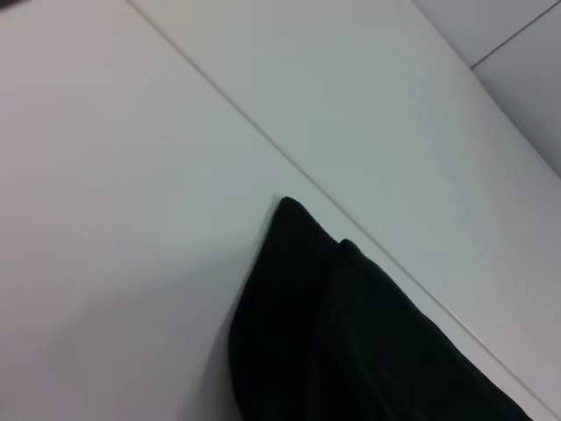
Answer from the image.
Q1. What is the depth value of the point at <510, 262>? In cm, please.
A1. Around 52.6 cm.

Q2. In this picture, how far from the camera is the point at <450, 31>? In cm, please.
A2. Around 83.1 cm.

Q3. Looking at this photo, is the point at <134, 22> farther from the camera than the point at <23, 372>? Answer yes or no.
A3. Yes.

